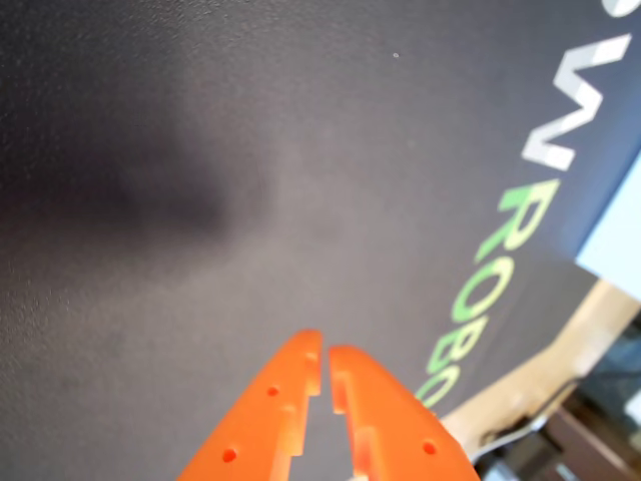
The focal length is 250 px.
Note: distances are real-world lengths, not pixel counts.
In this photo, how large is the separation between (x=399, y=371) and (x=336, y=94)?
31.0 centimetres

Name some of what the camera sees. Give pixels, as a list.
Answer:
- bin (616, 246)

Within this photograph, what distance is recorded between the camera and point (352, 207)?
16.1cm

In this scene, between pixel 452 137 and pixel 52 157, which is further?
pixel 452 137

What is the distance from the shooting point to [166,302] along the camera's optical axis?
131mm

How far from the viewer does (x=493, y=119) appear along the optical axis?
18.8 cm

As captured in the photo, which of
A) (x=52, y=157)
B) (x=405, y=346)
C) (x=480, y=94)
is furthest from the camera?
(x=405, y=346)

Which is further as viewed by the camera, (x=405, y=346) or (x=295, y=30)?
(x=405, y=346)

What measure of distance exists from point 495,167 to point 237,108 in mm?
219

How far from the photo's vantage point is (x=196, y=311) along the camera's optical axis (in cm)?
14.1

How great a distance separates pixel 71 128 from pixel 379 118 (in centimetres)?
13.9

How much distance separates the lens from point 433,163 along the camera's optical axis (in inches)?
7.03

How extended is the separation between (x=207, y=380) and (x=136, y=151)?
0.148m

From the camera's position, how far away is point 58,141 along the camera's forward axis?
0.283 ft

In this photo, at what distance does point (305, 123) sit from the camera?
4.88 inches

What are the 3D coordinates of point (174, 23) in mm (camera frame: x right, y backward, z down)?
(-50, -87, -78)

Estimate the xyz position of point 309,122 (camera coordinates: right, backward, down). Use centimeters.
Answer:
(-0.2, -12.5, -5.9)

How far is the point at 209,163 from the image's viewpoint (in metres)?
0.112
